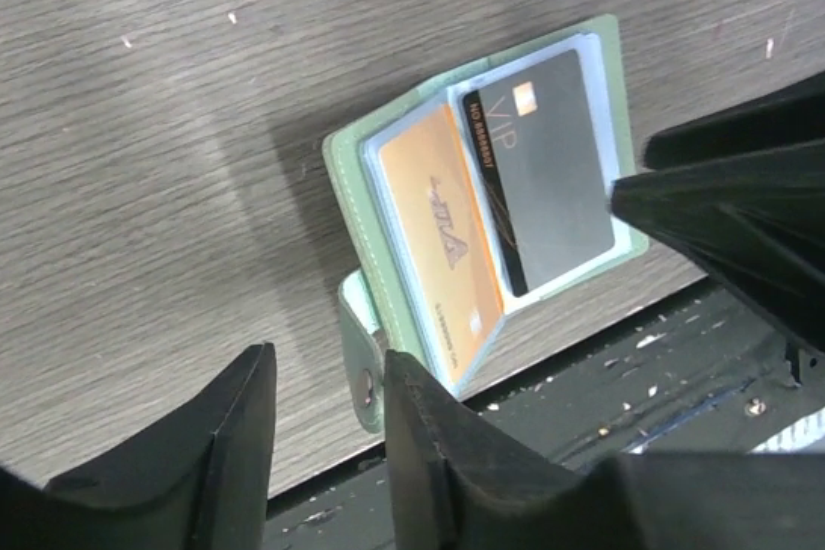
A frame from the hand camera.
With respect to the gripper tips, the lateral displacement of the holder located at (351, 169) is 7 mm right.
The remaining forward travel before the fingers are even with the holder located at (351, 169) is 66 mm.
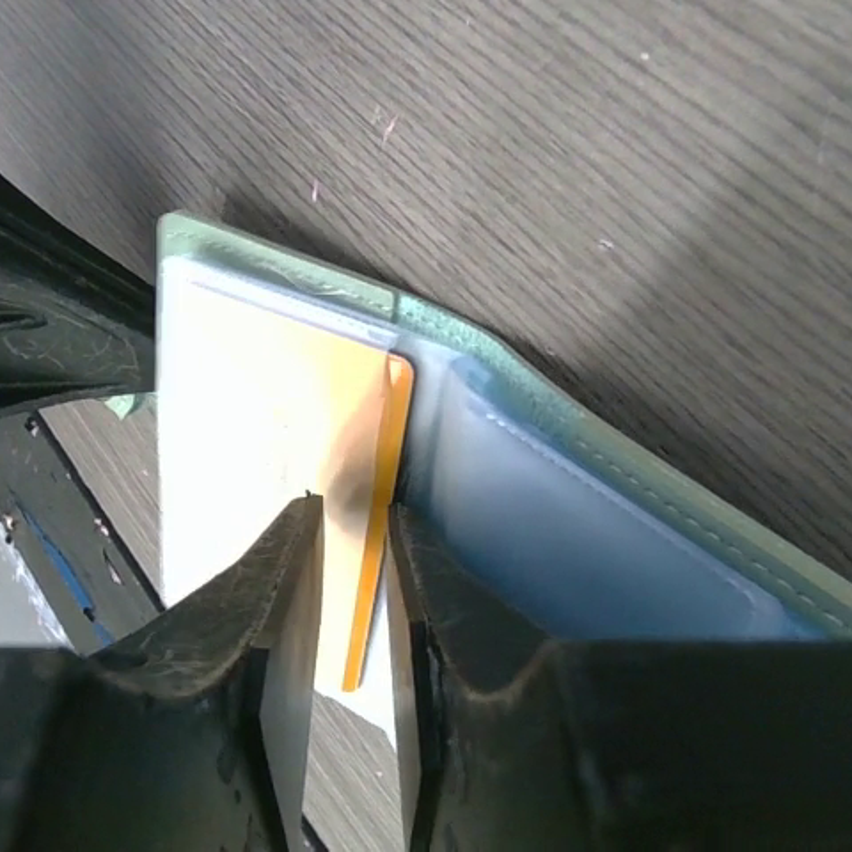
With respect to the gripper tips, the lateral displacement of the holder located at (600, 515) is 38 mm right.
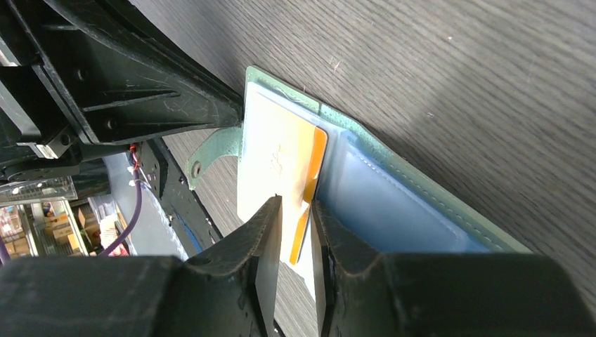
With respect to the gripper tips, the lateral displacement of the holder located at (393, 203) is 41 mm right.
